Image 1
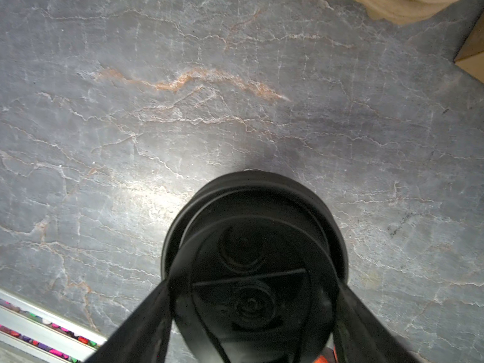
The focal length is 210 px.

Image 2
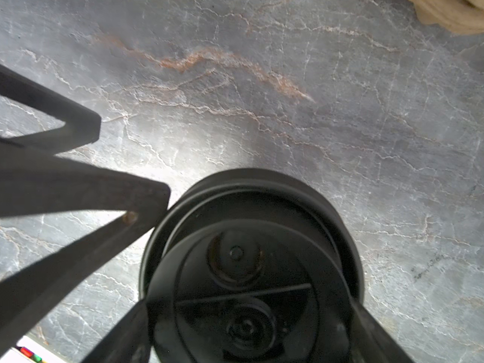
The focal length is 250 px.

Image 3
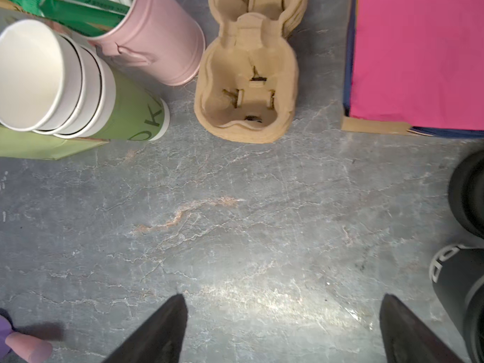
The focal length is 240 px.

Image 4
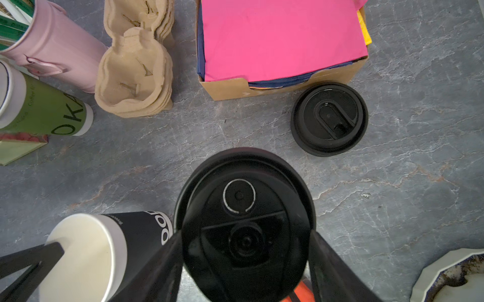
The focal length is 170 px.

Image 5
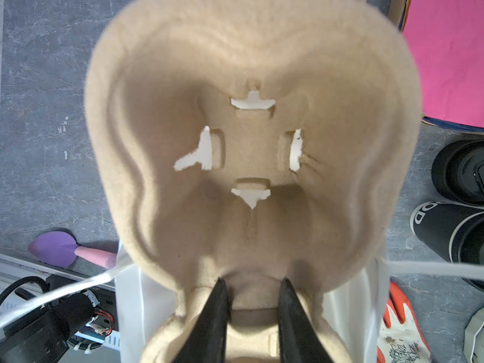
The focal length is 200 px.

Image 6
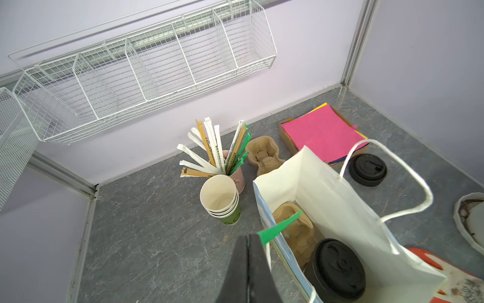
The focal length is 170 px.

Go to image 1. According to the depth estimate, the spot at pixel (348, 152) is 19.4cm from the camera.
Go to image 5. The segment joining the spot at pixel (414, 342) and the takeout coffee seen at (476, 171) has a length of 26.5cm.
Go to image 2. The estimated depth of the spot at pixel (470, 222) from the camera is 20.1cm.
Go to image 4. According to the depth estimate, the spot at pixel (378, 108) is 23.7cm from the camera.
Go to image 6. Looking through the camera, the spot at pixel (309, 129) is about 59.9cm away.
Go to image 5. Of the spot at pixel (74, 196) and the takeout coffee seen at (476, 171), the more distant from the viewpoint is the spot at pixel (74, 196).
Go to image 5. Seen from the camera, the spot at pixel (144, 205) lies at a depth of 8.0cm.
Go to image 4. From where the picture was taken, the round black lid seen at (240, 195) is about 9.1cm away.
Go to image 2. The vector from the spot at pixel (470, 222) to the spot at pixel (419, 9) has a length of 15.9cm.
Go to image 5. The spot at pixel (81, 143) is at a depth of 42.2cm.
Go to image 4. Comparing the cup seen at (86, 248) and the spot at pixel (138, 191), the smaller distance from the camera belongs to the cup seen at (86, 248).
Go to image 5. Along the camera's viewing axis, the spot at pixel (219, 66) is 6.6cm out.
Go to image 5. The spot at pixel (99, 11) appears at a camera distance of 38.3cm.
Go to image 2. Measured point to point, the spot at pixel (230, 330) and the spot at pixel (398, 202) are 17.6cm apart.
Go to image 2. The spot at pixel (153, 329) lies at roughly 8.9cm from the camera.
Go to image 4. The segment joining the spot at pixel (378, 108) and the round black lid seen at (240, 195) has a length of 25.1cm.
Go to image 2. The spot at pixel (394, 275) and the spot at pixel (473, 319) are 7.7cm apart.
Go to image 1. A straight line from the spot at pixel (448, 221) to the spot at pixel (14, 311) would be 46.8cm long.
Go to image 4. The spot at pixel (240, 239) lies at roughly 8.9cm from the camera.
